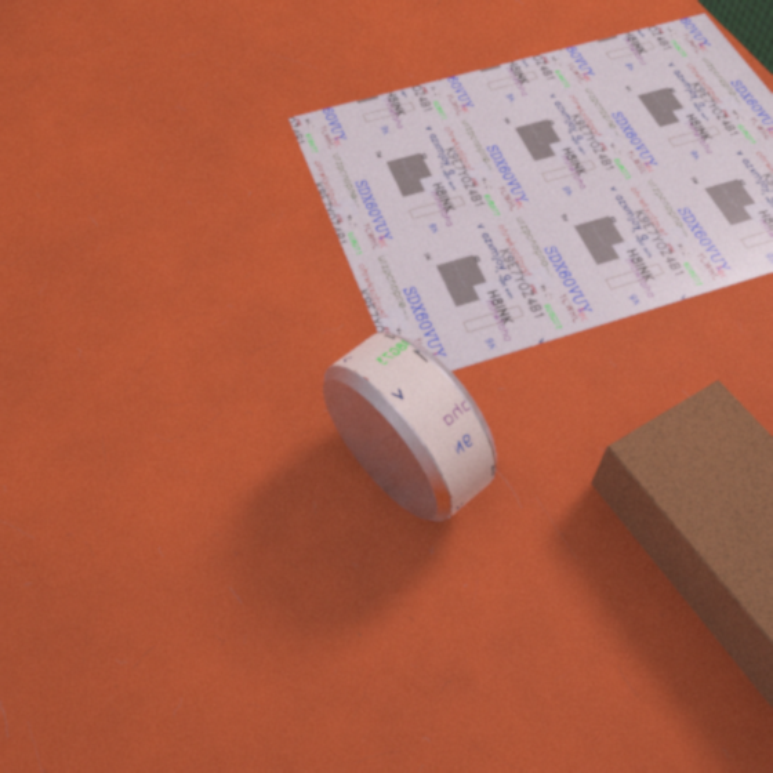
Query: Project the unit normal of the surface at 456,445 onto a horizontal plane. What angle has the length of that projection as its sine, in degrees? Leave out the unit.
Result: 47
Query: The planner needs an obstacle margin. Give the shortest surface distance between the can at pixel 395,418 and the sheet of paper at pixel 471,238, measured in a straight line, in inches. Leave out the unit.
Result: 0.8
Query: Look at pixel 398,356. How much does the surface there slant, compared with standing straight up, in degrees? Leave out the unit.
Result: 74
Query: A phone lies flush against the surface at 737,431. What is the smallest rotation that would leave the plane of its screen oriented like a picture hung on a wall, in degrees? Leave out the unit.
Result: 90
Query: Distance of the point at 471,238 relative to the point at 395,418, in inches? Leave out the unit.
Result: 7.4
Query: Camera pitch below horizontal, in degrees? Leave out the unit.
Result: 59
